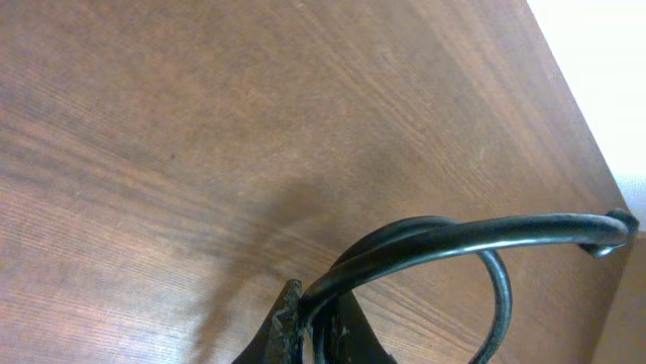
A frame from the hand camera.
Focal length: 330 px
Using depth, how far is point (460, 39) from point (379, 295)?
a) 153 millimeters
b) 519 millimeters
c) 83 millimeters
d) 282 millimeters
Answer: d
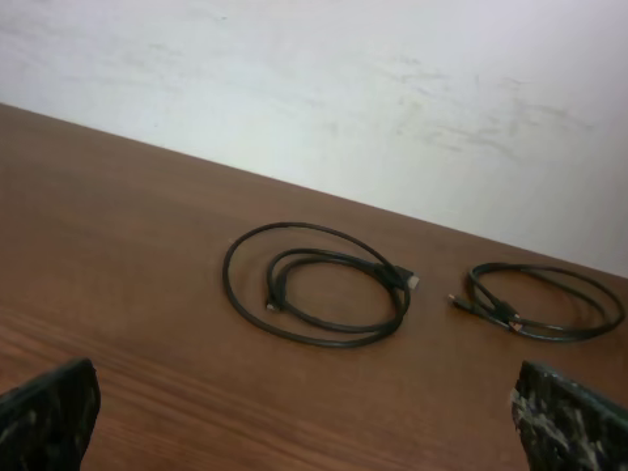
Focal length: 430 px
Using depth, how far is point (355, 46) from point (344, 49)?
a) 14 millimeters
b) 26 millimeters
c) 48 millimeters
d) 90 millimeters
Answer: a
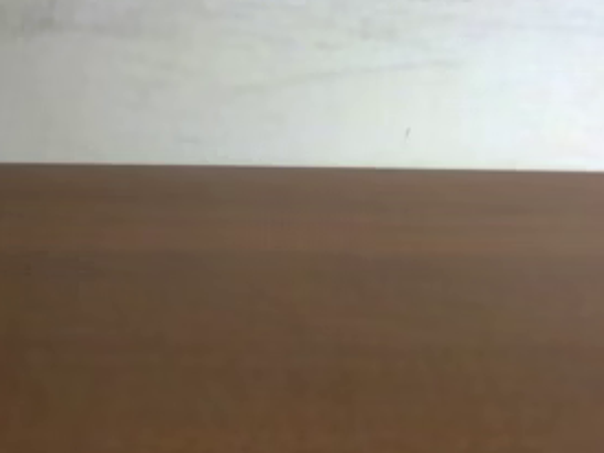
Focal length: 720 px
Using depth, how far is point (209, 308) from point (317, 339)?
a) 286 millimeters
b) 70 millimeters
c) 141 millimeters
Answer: b
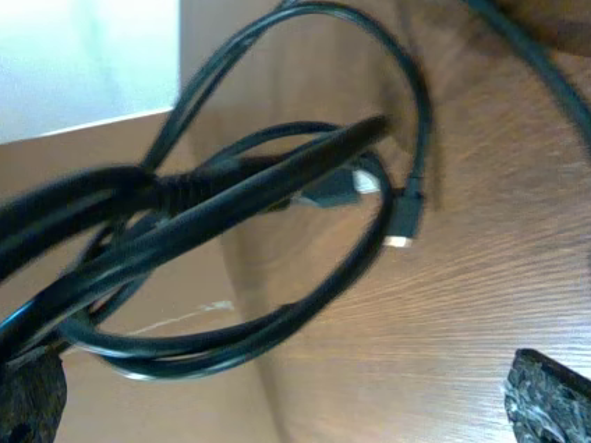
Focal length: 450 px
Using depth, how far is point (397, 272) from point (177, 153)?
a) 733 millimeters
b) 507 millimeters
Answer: a
